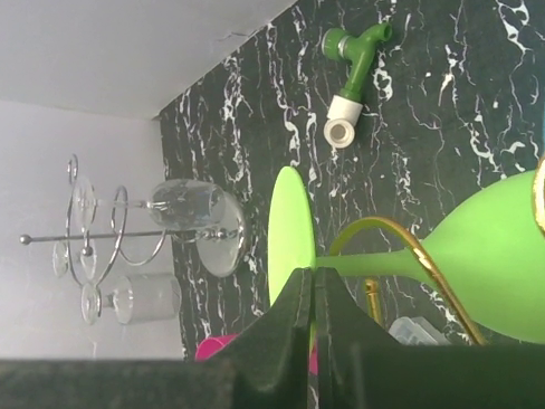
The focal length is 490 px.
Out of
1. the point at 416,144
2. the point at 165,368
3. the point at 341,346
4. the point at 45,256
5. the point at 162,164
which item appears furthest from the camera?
the point at 162,164

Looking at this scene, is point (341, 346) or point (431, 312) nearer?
point (341, 346)

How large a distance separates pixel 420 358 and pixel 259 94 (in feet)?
2.475

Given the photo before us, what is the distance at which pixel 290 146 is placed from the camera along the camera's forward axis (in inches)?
27.58

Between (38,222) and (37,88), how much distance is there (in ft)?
0.777

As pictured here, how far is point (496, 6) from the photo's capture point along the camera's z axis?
1.512ft

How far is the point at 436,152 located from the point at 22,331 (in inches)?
28.97

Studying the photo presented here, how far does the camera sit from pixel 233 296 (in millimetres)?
809

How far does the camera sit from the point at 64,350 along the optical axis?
2.894ft

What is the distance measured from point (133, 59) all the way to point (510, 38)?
603mm

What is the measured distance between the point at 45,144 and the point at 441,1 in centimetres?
75.1

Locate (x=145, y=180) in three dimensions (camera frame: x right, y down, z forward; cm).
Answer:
(-26.3, -5.0, 105.2)

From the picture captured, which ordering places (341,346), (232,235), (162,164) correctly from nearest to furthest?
(341,346) < (232,235) < (162,164)

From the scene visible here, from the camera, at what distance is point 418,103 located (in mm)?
531

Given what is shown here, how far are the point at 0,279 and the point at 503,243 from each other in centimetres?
87.1

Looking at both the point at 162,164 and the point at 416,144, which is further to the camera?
the point at 162,164

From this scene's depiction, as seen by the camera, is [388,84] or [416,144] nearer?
[416,144]

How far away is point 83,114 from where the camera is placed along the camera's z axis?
100.2cm

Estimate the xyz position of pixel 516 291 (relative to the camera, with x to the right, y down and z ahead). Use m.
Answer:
(0.090, 0.032, 0.170)

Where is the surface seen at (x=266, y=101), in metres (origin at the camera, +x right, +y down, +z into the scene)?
(-0.007, -0.158, 0.750)

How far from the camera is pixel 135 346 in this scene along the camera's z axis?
0.958 meters

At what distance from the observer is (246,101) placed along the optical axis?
2.589 feet

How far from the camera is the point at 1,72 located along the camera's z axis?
0.837m
